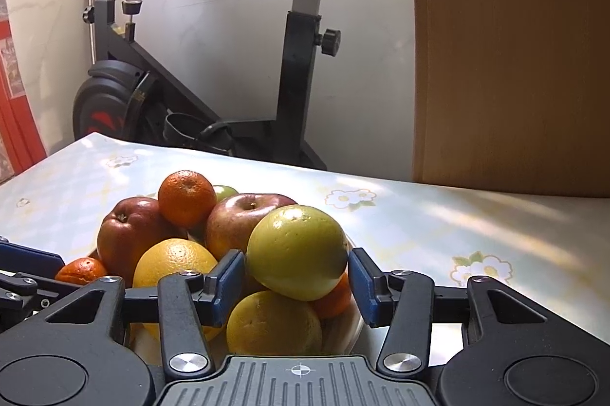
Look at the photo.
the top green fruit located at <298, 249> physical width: 4 cm
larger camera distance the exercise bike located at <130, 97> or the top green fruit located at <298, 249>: The exercise bike
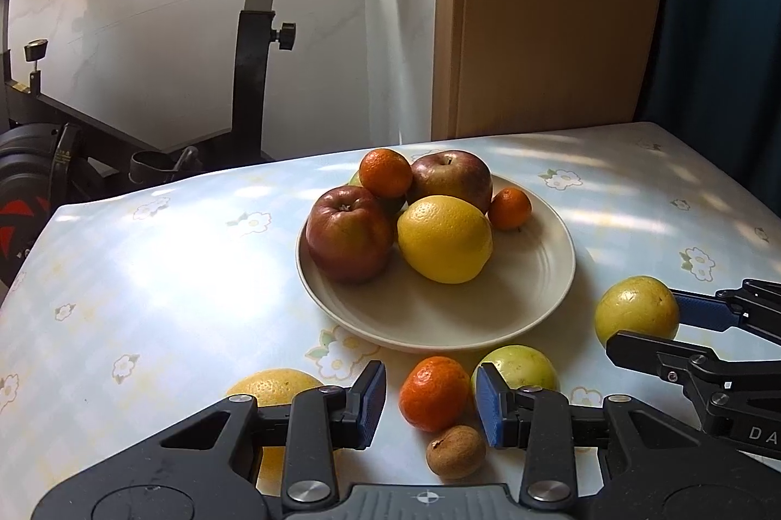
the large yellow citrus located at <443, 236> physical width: 6 cm
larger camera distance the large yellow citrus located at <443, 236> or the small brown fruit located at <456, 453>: The large yellow citrus
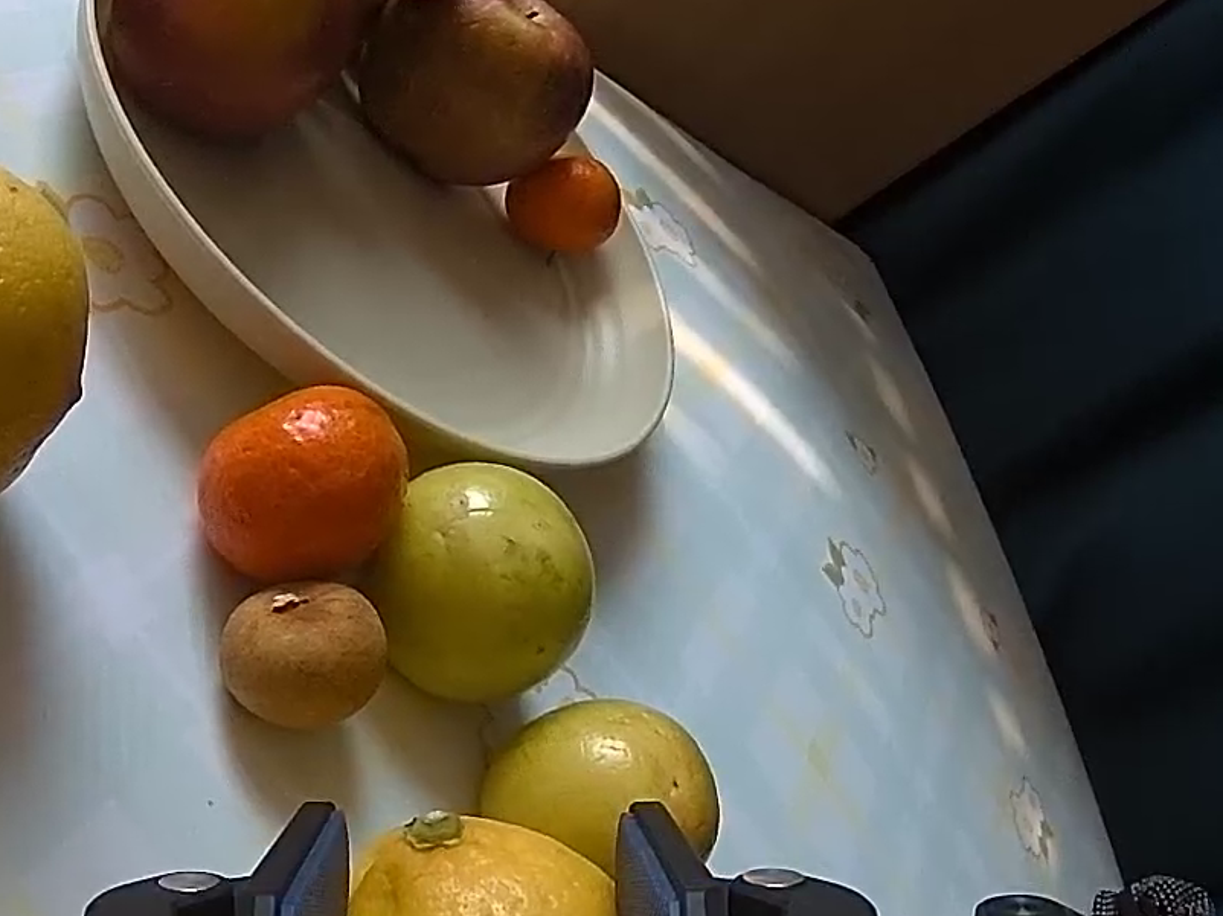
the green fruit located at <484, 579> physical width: 4 cm
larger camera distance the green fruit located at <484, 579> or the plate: The plate
